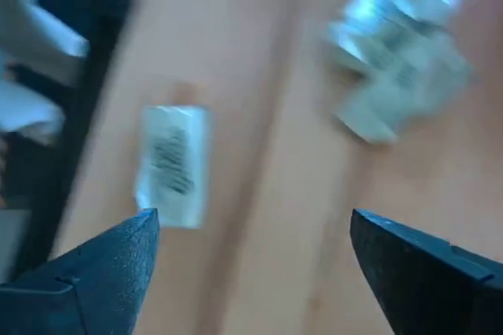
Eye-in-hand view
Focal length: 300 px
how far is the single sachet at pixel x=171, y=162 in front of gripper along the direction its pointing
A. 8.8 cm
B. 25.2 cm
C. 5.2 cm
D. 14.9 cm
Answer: C.
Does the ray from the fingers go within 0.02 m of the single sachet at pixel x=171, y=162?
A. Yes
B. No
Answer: B.
